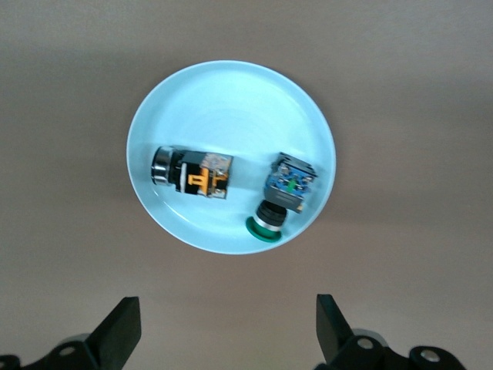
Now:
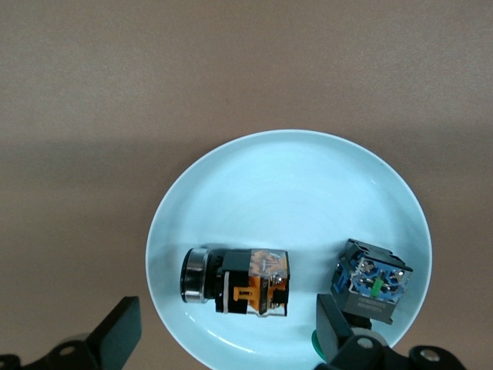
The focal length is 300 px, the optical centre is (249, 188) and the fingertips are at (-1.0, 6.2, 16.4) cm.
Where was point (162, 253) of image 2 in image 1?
[139, 149]
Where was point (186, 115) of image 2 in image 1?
[161, 39]
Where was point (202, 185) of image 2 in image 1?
[171, 98]
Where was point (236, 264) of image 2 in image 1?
[192, 159]
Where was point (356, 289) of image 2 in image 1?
[276, 185]
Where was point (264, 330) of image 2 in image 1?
[212, 213]
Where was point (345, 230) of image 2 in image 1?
[278, 145]
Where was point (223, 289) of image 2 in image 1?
[181, 175]
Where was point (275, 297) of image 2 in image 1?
[218, 185]
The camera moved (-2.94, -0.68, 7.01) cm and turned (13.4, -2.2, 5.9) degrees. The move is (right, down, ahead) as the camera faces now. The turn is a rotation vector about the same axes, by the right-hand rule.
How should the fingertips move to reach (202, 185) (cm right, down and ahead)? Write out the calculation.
Same point in image 1: (171, 98)
Lens distortion: small
Corrected for the turn = (171, 98) rotated by (-13.4, 2.2, -5.9) degrees = (181, 178)
Disparity in x = 181 - 202 = -21 px
Pixels from centre = 181 - 249 = -68 px
Depth = (focal length * move right - pixels from centre * move ahead) / disparity = (300 * (-2.94) - (-68) * 7.01) / (-21) = (-882 - (-476.68)) / (-21) = -405.32 / (-21) = 19.3 cm
Right of the camera = (x - centre x) * depth / focal length = (202 - 249) * 19.3 / 300 = -3.0 cm
Down from the camera = (y - centre y) * depth / focal length = (185 - 188) * 19.3 / 300 = -0.2 cm
Offset = (right, down, depth) - fingertips = (-3.0, -0.2, 19.3) - (-1.0, 6.2, 16.4) = (-2.0, -6.4, 2.9) cm
Between the fingers? no
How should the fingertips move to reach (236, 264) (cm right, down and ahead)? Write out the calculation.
Same point in image 1: (192, 159)
Lens distortion: small
Corrected for the turn = (192, 159) rotated by (-13.4, 2.2, -5.9) degrees = (204, 235)
Disparity in x = 204 - 236 = -32 px
Pixels from centre = 204 - 249 = -45 px
Depth = (focal length * move right - pixels from centre * move ahead) / disparity = (300 * (-2.94) - (-45) * 7.01) / (-32) = (-882 - (-315.45)) / (-32) = -566.55 / (-32) = 17.7 cm
Right of the camera = (x - centre x) * depth / focal length = (236 - 249) * 17.7 / 300 = -0.8 cm
Down from the camera = (y - centre y) * depth / focal length = (264 - 188) * 17.7 / 300 = 4.5 cm
Offset = (right, down, depth) - fingertips = (-0.8, 4.5, 17.7) - (-1.0, 6.2, 16.4) = (0.2, -1.7, 1.3) cm
Between the fingers? maybe
